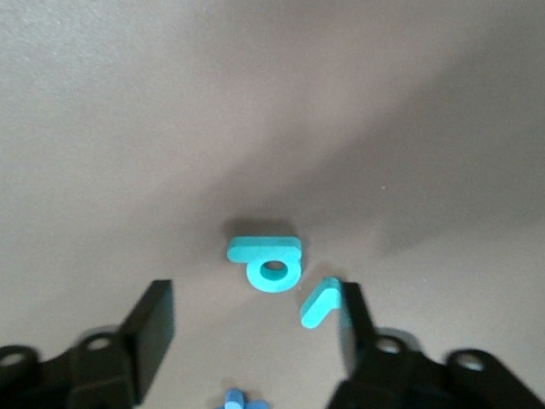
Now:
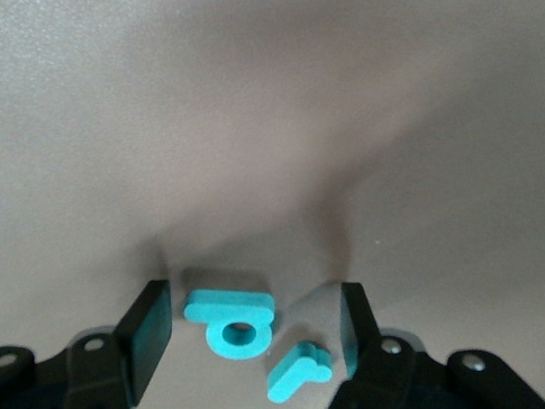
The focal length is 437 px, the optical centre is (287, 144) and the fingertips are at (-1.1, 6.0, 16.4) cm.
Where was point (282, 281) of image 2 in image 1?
[307, 226]
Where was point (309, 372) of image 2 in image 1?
[334, 301]
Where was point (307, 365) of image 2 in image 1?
[332, 295]
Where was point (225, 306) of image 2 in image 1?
[261, 248]
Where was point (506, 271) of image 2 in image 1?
[504, 211]
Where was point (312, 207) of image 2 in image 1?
[329, 162]
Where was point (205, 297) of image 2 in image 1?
[243, 241]
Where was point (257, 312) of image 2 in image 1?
[288, 252]
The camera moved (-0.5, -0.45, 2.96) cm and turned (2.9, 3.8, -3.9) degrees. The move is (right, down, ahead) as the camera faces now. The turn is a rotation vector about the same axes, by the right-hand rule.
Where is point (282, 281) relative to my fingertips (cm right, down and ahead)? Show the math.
Match in image 1: (307, 226)
Lens distortion: small
Without the rotation = (307, 226) rotated by (-2.9, -3.8, 3.9) degrees = (272, 249)
Disparity in y = 249 - 281 = -32 px
Pixels from centre = 249 - 144 = 105 px
Depth = (focal length * move down - pixels from centre * move ahead) / disparity = (437 * (-0.45) - 105 * 2.96) / (-32) = (-196.65 - 310.8) / (-32) = -507.45 / (-32) = 15.9 cm
Right of the camera = (x - centre x) * depth / focal length = (282 - 287) * 15.9 / 437 = -0.2 cm
Down from the camera = (y - centre y) * depth / focal length = (281 - 144) * 15.9 / 437 = 5.0 cm
Offset = (right, down, depth) - fingertips = (-0.2, 5.0, 15.9) - (-1.1, 6.0, 16.4) = (0.9, -1.0, -0.5) cm
Would closing now pinch that exact spot? yes
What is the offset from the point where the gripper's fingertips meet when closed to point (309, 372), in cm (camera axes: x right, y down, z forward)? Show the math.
Match in image 1: (334, 301)
Lens distortion: small
Without the rotation = (334, 301) rotated by (-2.9, -3.8, 3.9) degrees = (294, 328)
Disparity in y = 328 - 372 = -44 px
Pixels from centre = 328 - 144 = 184 px
Depth = (focal length * move down - pixels from centre * move ahead) / disparity = (437 * (-0.45) - 184 * 2.96) / (-44) = (-196.65 - 544.64) / (-44) = -741.29 / (-44) = 16.8 cm
Right of the camera = (x - centre x) * depth / focal length = (309 - 287) * 16.8 / 437 = 0.8 cm
Down from the camera = (y - centre y) * depth / focal length = (372 - 144) * 16.8 / 437 = 8.8 cm
Offset = (right, down, depth) - fingertips = (0.8, 8.8, 16.8) - (-1.1, 6.0, 16.4) = (1.9, 2.8, 0.4) cm
Would closing now pinch that exact spot? no
